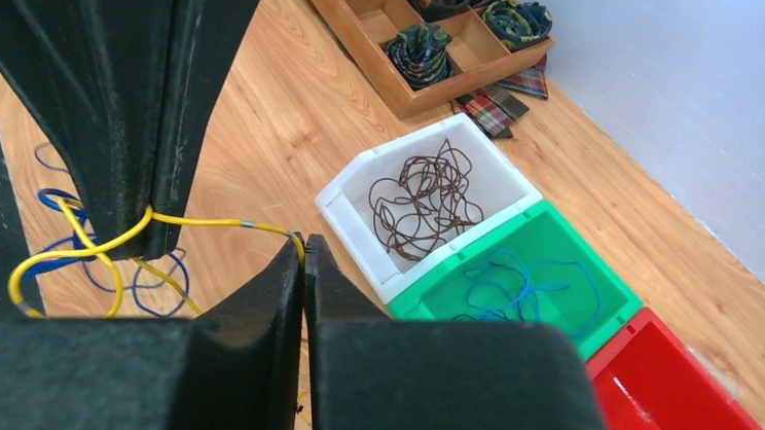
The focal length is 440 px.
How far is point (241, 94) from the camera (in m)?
0.527
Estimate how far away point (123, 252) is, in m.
0.108
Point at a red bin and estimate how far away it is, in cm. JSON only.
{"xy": [661, 395], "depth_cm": 38.3}
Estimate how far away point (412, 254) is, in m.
0.433
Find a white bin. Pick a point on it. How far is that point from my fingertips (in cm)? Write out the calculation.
Where the fingertips would meet: at (308, 245), depth ≈ 14.9 cm
White bin: at (504, 193), depth ≈ 44.5 cm
Forward = object depth − fingertip depth = 44.5 − 14.9 = 29.6 cm
Right of the fingertips ≈ 18.6 cm
Down from the fingertips ≈ -1.2 cm
Straight-line distance = √(forward² + right² + down²) = √(29.6² + 18.6² + (-1.2)²) = 35.0 cm
